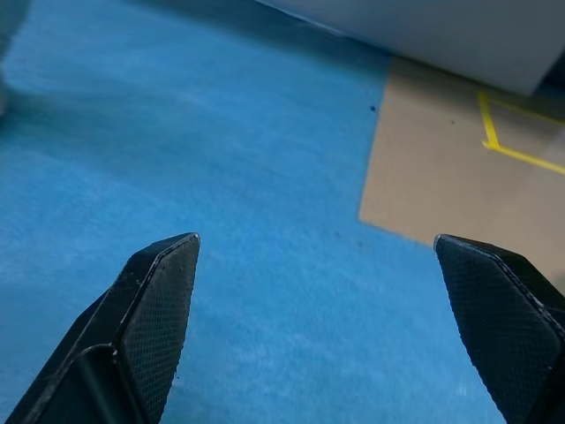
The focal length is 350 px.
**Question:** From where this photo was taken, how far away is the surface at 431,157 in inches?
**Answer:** 12.9 inches

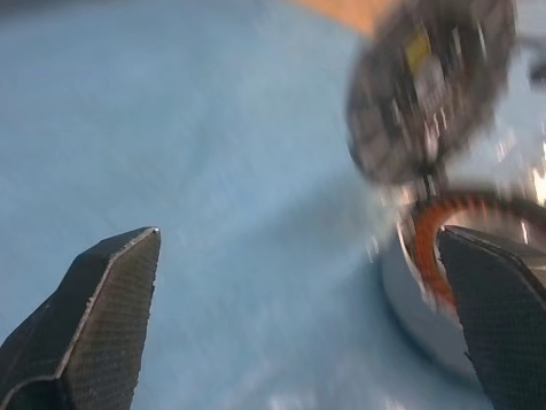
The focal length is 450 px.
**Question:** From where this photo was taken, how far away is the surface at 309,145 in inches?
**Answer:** 10.8 inches

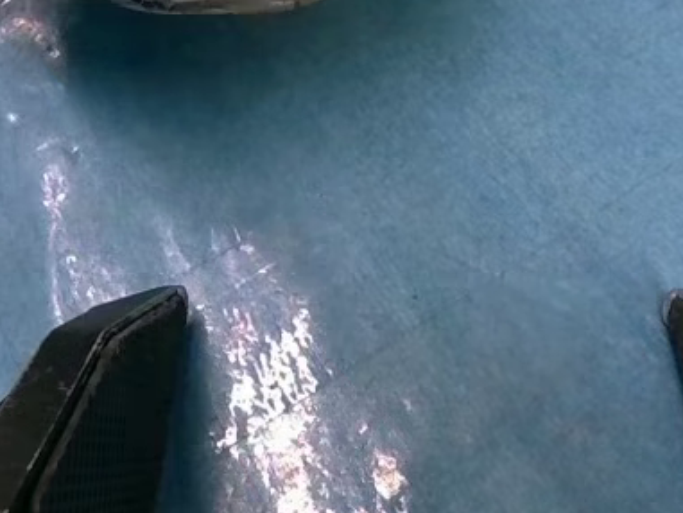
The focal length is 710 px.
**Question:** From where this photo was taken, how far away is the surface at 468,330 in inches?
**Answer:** 4.2 inches

